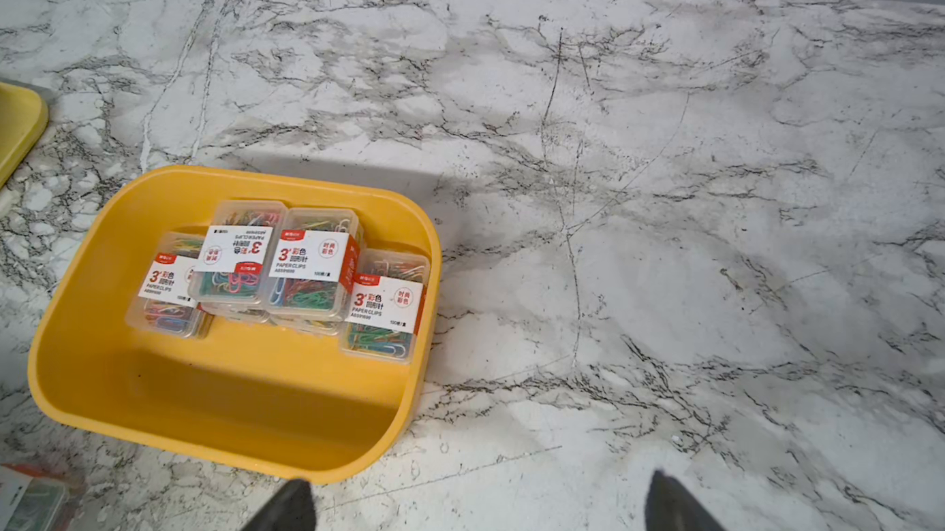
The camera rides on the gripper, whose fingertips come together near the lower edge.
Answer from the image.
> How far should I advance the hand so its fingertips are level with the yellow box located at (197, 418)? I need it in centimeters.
16.9cm
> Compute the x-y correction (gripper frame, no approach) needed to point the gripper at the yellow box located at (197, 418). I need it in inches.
left: 7.8in; down: 6.0in
